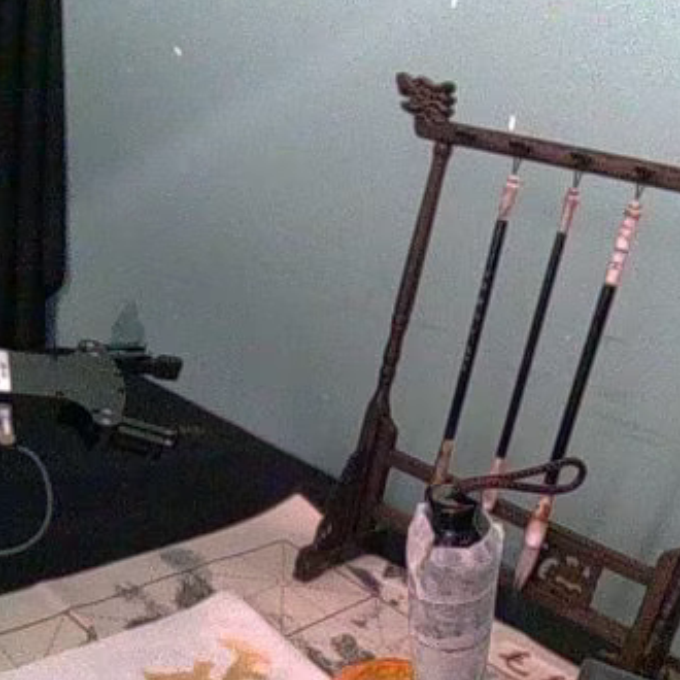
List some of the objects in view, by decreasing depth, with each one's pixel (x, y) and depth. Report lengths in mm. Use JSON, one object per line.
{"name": "hanging calligraphy brush", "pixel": [442, 466], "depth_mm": 581}
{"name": "hanging calligraphy brush", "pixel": [536, 528], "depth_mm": 544}

